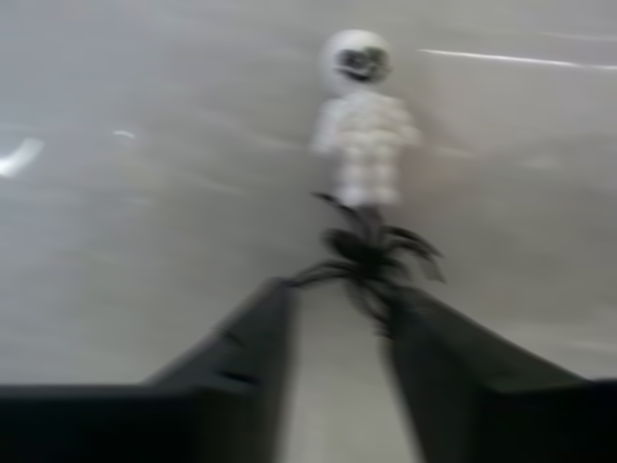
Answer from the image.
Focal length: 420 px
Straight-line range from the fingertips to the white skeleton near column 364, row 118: 49 mm.
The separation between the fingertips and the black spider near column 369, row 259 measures 22 mm.
